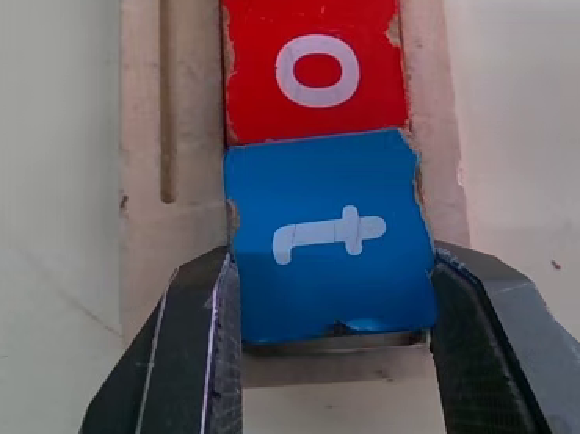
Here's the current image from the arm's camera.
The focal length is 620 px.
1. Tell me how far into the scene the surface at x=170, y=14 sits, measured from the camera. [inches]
4.3 inches
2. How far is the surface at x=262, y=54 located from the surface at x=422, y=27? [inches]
1.2 inches
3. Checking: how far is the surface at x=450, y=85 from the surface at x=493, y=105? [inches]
0.4 inches
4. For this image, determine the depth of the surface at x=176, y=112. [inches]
4.2 inches
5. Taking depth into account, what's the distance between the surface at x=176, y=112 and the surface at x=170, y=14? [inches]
0.7 inches
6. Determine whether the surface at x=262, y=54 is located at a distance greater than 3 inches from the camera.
yes
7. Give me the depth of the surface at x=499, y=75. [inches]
4.5 inches
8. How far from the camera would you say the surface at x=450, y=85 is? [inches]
4.3 inches
